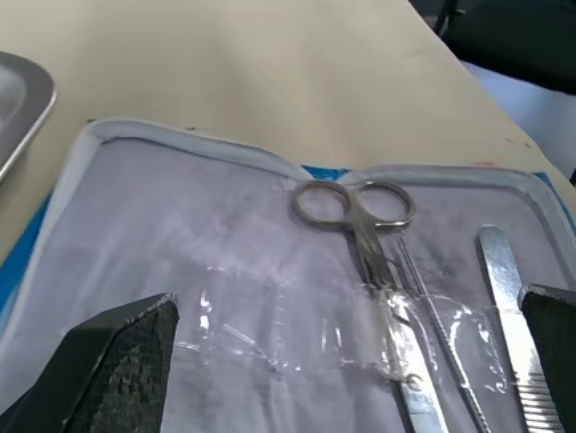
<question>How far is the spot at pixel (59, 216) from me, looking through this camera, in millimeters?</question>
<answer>173 mm</answer>
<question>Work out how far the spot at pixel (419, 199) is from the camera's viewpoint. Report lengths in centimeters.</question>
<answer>19.2 cm</answer>
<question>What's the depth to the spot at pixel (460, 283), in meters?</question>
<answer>0.160 m</answer>
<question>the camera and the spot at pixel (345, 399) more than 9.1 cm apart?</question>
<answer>yes</answer>
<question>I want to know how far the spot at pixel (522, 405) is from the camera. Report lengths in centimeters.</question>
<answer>12.8 cm</answer>
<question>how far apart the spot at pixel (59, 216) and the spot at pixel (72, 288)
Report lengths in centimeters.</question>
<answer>3.6 cm</answer>
